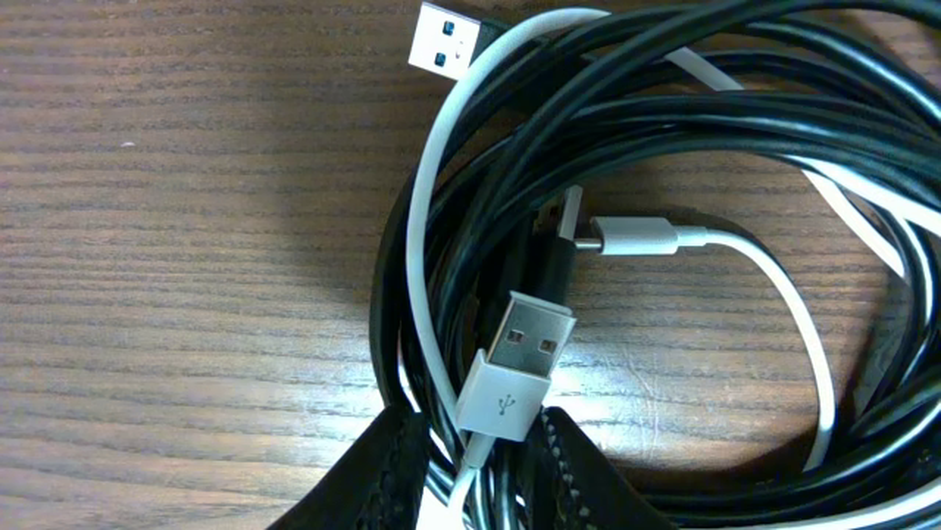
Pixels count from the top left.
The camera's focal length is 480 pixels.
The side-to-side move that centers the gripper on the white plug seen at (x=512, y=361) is 0.8 centimeters to the right.
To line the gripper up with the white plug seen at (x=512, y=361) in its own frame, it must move 2.0 centimeters up.
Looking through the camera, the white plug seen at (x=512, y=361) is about 8.4 centimeters away.
